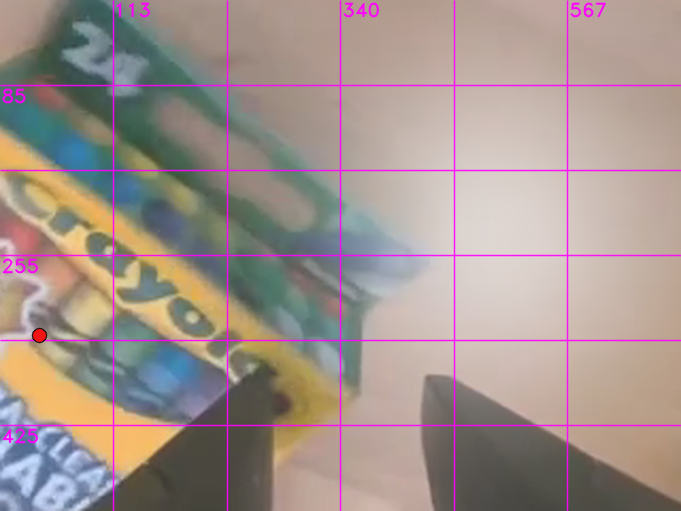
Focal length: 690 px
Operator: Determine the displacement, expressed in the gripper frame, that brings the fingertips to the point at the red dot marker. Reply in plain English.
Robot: Roughly 5.0 cm to the left, 1.1 cm up and 0.2 cm forward.
